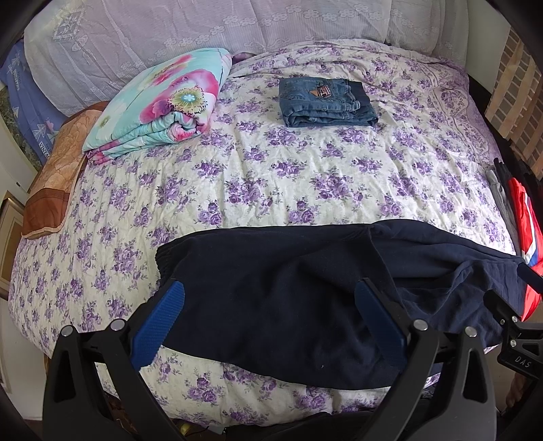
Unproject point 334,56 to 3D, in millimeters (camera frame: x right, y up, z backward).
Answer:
(210, 531, -482)

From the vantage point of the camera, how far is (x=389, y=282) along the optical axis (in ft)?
0.676

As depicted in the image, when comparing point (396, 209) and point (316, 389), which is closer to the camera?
point (316, 389)

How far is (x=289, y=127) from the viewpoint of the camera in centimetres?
44.9

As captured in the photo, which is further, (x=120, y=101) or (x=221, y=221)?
(x=120, y=101)

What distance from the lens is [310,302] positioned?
242mm

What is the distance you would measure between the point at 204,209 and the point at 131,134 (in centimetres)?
32.8

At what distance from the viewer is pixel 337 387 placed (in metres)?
0.195

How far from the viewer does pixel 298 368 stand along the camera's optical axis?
0.695 feet

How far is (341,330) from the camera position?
225mm

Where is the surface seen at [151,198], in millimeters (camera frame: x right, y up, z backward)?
(-241, 49, -376)

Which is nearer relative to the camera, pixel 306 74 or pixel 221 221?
pixel 221 221

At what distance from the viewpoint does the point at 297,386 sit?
21.3 centimetres

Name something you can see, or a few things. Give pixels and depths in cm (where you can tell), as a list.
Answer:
- folded floral quilt (163,102): 37.5 cm
- orange blanket (54,176)

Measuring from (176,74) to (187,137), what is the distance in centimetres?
24.1

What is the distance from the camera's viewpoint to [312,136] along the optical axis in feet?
1.386

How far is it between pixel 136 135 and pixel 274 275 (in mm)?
485

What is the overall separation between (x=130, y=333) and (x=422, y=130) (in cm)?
68.0
